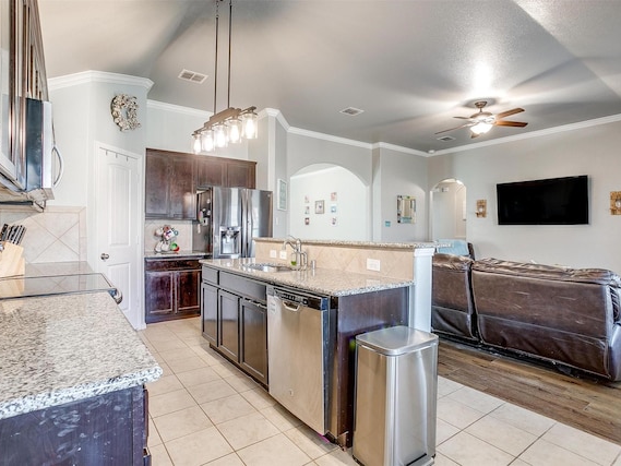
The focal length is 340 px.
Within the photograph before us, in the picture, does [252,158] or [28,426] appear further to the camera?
[252,158]

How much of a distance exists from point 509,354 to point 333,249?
218cm

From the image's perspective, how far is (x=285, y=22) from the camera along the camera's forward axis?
3.03 metres

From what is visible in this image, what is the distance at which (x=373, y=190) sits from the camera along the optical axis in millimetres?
7151

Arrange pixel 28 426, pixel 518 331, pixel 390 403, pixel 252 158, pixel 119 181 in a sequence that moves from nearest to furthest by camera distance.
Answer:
pixel 28 426
pixel 390 403
pixel 518 331
pixel 119 181
pixel 252 158

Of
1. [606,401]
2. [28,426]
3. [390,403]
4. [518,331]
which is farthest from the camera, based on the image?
[518,331]

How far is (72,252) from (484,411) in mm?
3997

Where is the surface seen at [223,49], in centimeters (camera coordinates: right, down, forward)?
(-90, -189, 350)

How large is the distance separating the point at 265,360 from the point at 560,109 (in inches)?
211

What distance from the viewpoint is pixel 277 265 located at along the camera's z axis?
3.29 m

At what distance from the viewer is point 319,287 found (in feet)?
6.60

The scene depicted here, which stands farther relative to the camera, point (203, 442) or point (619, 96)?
point (619, 96)

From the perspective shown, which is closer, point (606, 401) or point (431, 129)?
point (606, 401)

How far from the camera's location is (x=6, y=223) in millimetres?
3129

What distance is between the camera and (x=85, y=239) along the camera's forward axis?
3.56 metres

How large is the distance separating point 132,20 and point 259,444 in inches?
126

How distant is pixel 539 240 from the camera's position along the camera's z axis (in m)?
6.06

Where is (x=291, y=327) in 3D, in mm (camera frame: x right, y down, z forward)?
(-120, 602, 2167)

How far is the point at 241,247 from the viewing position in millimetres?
4925

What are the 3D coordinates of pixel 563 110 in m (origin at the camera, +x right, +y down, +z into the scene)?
(3.64, -1.76, 5.07)

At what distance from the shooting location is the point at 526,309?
10.3 feet

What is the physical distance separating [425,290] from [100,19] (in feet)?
10.2

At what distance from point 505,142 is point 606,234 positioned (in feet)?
7.27
